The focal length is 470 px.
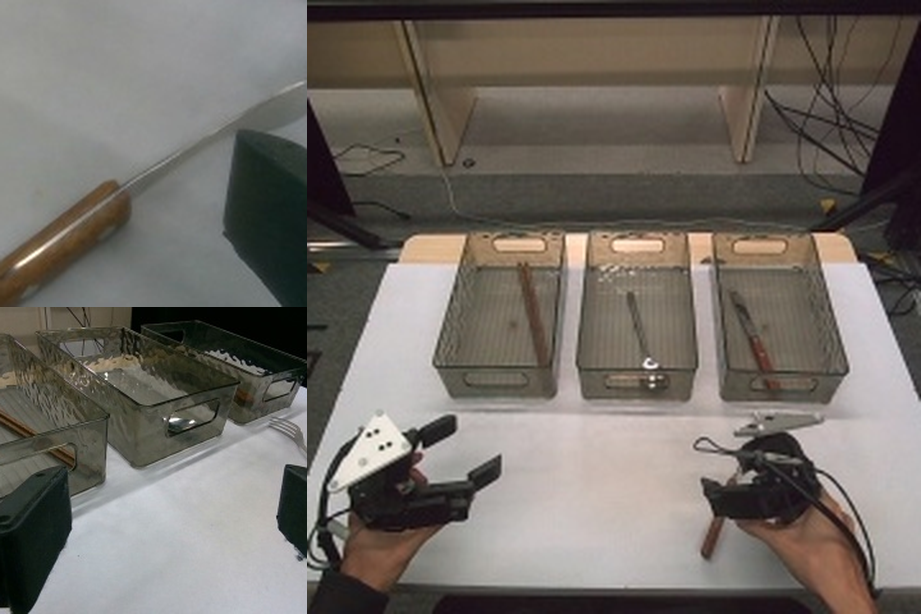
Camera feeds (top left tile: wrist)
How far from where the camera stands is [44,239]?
127 mm

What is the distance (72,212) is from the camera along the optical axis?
0.427 feet

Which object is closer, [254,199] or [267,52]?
[254,199]

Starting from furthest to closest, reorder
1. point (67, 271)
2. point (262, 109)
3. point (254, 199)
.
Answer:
point (262, 109) → point (67, 271) → point (254, 199)

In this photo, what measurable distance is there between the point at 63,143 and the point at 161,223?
3.8cm

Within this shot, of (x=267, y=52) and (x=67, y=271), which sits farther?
(x=267, y=52)

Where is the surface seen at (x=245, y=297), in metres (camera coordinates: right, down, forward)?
(0.025, 0.041, 0.147)

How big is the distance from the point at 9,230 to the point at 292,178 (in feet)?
0.28

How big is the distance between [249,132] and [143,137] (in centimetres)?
5.7

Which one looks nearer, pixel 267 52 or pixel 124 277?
pixel 124 277

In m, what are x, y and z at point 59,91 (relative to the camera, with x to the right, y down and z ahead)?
(-0.031, -0.020, 0.153)

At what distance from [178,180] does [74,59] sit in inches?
2.06

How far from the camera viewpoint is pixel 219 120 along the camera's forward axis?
159mm

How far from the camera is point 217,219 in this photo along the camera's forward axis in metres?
0.15

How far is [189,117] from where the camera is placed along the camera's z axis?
0.16 m

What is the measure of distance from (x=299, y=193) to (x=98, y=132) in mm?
79

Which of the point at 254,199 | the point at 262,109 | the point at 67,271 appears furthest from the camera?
the point at 262,109

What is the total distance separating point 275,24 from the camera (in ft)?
0.56

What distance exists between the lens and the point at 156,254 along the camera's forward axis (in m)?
0.14

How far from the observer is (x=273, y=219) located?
0.301ft

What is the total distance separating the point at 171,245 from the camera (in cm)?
14.7

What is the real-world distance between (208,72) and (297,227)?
0.09 metres

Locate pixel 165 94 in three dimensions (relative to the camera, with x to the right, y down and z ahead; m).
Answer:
(0.003, -0.020, 0.159)
